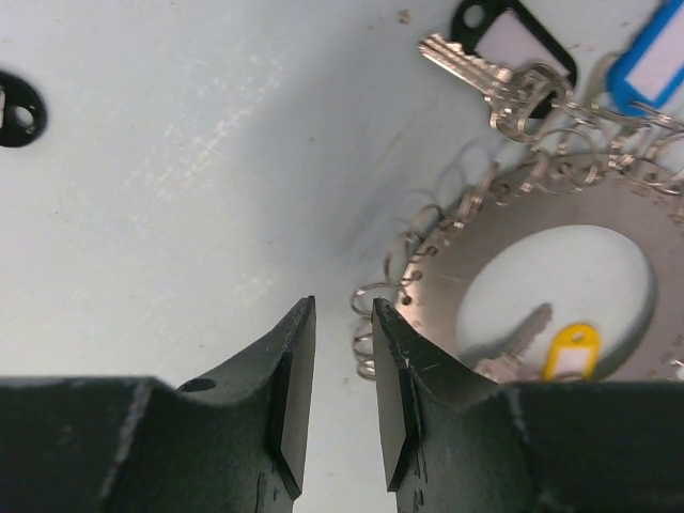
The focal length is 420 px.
**If the camera pans steadily, which direction, left or right, makes the yellow tag at [573, 355] drop out of view soonest?**
Left.

**Seen from the camera, would moving leftward make the gripper's sideways miss of the yellow tag at [573, 355] worse?**
Yes.

